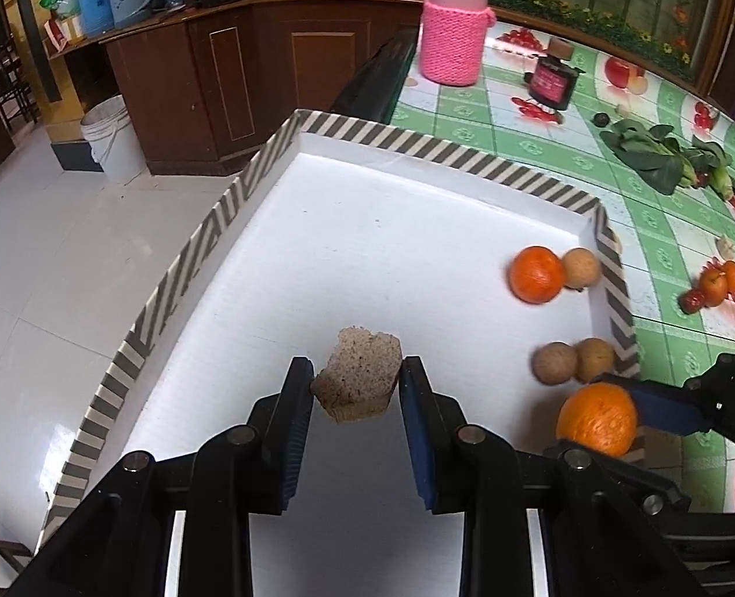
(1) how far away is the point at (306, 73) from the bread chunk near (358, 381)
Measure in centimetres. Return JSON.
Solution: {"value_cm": 135.8}
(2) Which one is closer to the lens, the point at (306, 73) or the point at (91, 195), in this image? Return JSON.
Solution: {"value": "point at (306, 73)"}
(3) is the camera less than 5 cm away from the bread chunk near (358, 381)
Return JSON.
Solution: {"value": false}
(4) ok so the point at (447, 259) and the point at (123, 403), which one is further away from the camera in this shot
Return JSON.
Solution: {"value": "point at (447, 259)"}
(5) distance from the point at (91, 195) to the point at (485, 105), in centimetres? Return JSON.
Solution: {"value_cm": 183.5}
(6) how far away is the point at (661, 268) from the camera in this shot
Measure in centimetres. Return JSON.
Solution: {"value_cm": 22.4}
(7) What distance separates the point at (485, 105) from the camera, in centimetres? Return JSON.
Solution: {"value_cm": 34.4}
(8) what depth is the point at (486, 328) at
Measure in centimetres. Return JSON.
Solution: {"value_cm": 18.3}
